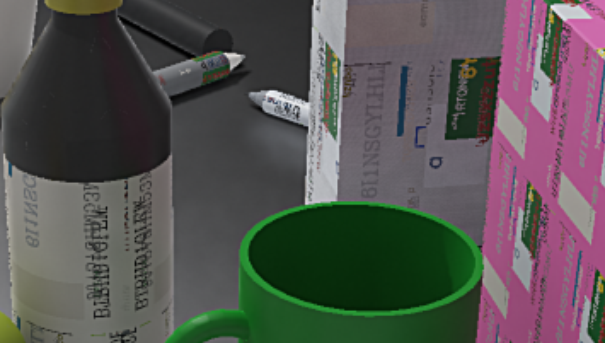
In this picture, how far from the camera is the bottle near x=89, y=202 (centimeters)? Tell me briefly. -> About 60.6 cm.
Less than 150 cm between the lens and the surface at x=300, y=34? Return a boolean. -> True
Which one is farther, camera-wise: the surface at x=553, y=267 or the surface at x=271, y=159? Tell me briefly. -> It's the surface at x=271, y=159.
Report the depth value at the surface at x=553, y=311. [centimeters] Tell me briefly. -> About 56.1 cm.
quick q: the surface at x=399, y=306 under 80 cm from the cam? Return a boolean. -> True
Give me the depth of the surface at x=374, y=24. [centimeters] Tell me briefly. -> Looks like 73.9 cm.
